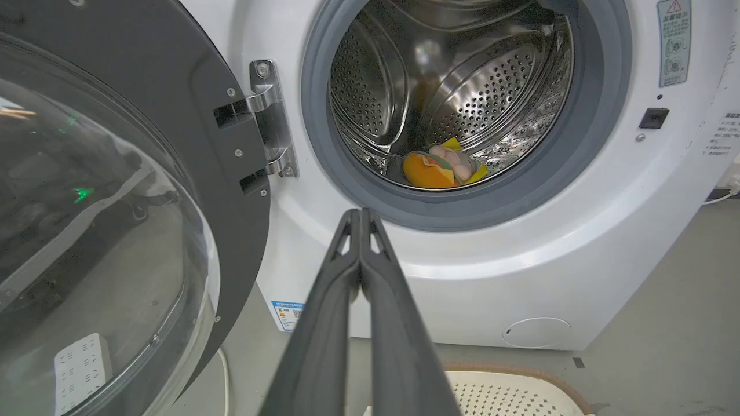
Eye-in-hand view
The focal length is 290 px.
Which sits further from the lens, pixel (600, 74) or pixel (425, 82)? Pixel (425, 82).
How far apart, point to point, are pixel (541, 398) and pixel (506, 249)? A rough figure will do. 9 in.
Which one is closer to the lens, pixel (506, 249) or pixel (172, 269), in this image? Pixel (172, 269).
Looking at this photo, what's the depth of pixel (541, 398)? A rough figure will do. 16 in.
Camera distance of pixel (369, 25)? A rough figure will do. 23 in.
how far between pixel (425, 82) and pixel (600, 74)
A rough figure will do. 16 in.
